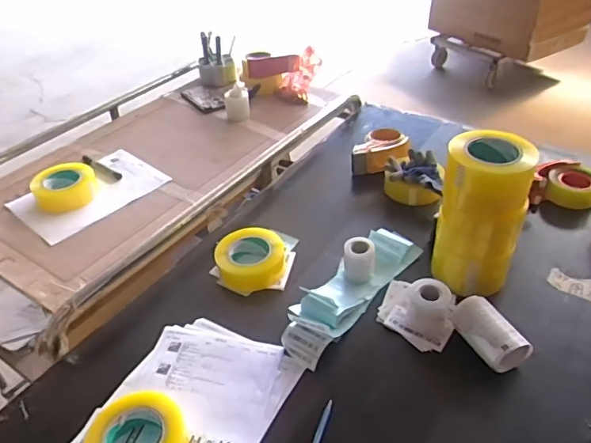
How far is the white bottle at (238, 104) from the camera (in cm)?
144.5
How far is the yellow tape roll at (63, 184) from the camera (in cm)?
114.0
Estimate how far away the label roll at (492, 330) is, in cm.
78.8
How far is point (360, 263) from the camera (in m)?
0.901
